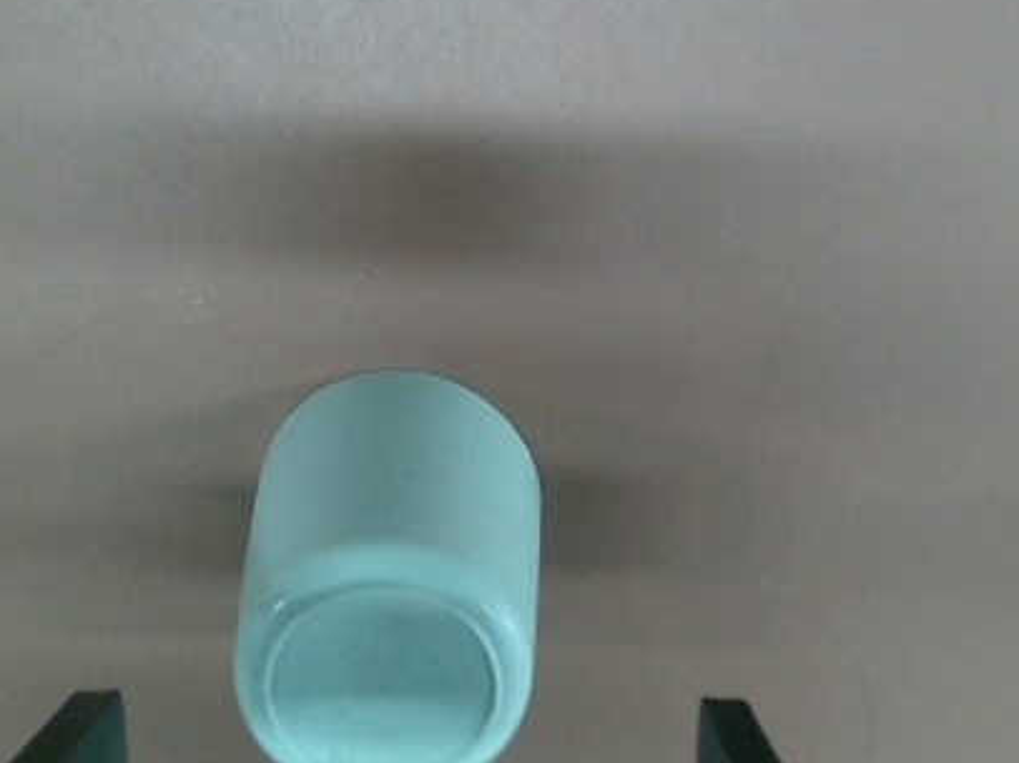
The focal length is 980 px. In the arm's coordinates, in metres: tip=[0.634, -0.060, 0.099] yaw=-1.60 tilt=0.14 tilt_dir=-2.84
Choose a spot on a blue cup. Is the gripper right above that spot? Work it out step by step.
Blue cup: pixel (392, 558)
Going straight down, the gripper lands at: (422, 673)
Error right in the image ≈ -0.005 m
Error up in the image ≈ 0.022 m
Image right, in the arm's axes = (cos(yaw), sin(yaw)) = (cos(-1.60), sin(-1.60)) = (-0.029, -1.000)
Image up, in the arm's axes = (-sin(yaw), cos(yaw)) = (1.000, -0.029)
Move = error right · image right + error up · image up = -0.005 · (-0.029, -1.000) + 0.022 · (1.000, -0.029) = (0.022, 0.004) m
Goal = tip + move = (0.634, -0.060) + (0.022, 0.004) = (0.656, -0.056) m
Length of the move = √(0.022² + 0.004²) = 0.022 m
Lined up (within 0.02 m)? 0.022 ≥ 0.02, so no
